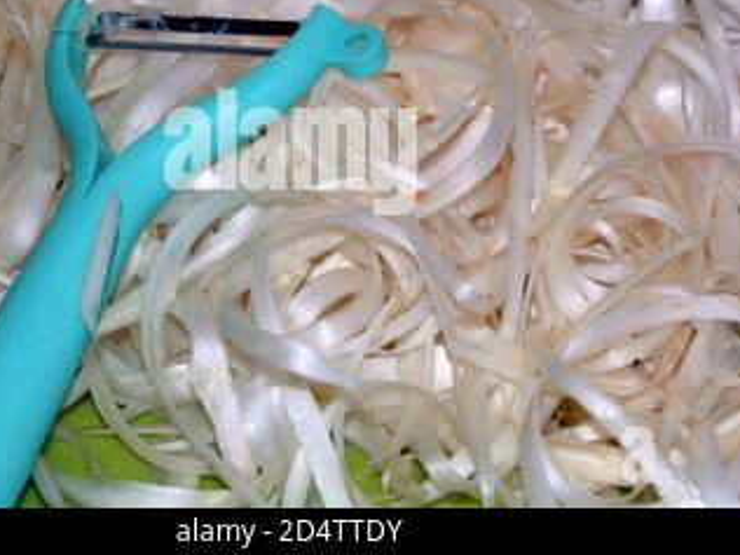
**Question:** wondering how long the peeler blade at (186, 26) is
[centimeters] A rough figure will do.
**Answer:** 4 centimeters

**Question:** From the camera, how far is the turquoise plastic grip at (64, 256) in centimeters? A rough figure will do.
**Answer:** 44 centimeters

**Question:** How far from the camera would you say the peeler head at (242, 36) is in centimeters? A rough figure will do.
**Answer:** 49 centimeters

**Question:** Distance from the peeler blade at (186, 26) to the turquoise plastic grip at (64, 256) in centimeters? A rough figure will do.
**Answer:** 7 centimeters

